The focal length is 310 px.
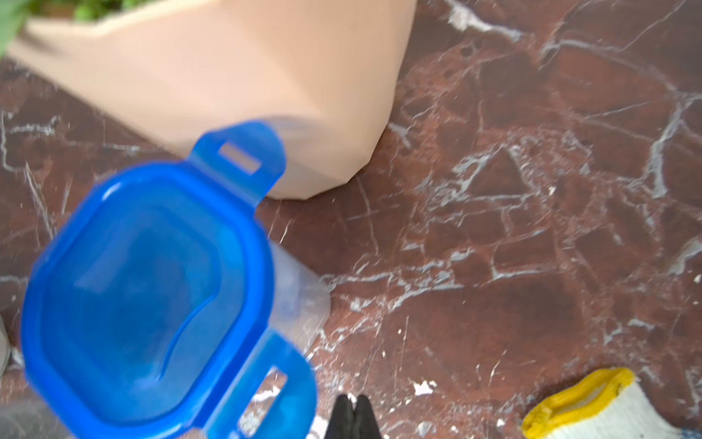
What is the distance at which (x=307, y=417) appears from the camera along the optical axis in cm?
9.8

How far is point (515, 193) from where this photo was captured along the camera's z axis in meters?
0.24

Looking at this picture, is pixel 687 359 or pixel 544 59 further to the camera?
pixel 544 59

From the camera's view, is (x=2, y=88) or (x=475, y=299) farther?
(x=2, y=88)

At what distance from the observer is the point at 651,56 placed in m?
0.26

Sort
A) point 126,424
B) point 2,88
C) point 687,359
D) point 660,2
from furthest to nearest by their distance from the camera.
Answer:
point 2,88
point 660,2
point 687,359
point 126,424

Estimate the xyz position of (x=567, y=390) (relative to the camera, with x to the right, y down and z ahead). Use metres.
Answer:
(0.137, 0.101, 0.194)

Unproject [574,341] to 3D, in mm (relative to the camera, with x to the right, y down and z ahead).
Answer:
(151, 77, 209)

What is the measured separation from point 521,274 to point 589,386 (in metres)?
0.07

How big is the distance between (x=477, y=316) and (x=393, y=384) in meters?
0.07

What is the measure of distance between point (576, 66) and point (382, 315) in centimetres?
24.9

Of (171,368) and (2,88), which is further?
(2,88)

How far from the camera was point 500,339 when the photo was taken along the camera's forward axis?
21.4 cm

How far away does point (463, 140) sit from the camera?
25.8 cm

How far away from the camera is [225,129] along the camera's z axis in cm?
12.0

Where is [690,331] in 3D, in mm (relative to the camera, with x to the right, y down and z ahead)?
(222, 68, 202)

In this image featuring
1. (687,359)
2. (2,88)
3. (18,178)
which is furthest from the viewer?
(2,88)

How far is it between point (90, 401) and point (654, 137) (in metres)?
0.36

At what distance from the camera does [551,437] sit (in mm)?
186

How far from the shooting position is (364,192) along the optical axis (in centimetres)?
25.6

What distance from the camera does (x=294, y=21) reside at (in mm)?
96

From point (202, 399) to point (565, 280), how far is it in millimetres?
235

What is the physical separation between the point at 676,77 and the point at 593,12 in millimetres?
82
